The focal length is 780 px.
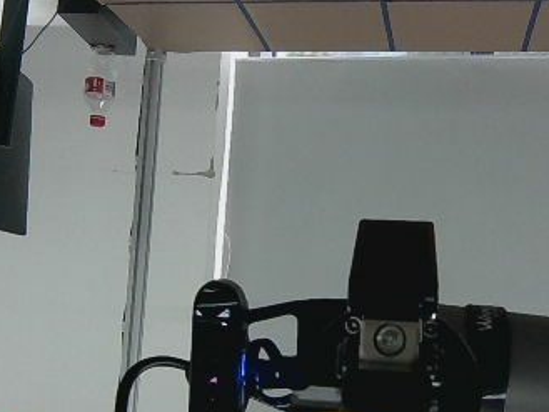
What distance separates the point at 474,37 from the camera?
1380mm

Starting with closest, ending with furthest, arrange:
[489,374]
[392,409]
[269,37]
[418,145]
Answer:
[392,409] < [489,374] < [269,37] < [418,145]

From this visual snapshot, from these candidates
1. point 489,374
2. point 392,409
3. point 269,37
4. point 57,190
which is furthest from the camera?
point 57,190

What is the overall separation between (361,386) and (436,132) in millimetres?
2410

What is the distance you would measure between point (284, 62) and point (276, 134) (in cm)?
25.1

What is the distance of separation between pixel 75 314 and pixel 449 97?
1465 millimetres

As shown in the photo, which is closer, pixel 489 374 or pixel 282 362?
pixel 282 362

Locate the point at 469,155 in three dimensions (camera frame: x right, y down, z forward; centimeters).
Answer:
(63.2, -16.1, 251.9)

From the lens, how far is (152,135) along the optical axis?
1.557m

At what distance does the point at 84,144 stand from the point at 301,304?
98.16 inches

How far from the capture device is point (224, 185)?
2686 millimetres

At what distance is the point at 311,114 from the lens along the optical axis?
2.667m

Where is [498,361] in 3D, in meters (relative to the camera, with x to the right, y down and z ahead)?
(0.123, 0.085, 0.420)

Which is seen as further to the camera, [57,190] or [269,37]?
[57,190]

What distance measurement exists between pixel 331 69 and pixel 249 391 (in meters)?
2.377

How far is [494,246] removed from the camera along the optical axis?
2461 mm

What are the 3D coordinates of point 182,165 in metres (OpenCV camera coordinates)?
(-0.318, -0.137, 2.719)

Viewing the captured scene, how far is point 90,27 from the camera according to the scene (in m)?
1.497

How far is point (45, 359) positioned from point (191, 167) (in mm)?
841

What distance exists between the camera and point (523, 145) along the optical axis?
8.142 feet

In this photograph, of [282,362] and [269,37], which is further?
[269,37]

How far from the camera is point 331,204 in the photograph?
8.557 feet

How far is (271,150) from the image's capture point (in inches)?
105.61
